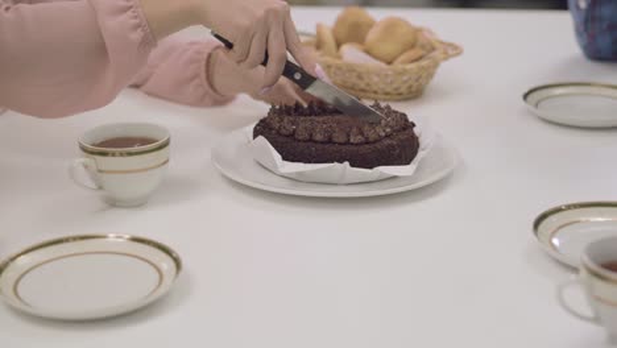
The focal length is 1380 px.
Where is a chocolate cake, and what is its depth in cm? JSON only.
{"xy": [339, 136], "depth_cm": 149.1}
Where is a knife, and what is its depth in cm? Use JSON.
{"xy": [321, 88], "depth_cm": 155.4}
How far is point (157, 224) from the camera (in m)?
1.399
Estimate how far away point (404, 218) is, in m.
1.420
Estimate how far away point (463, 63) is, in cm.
200.6
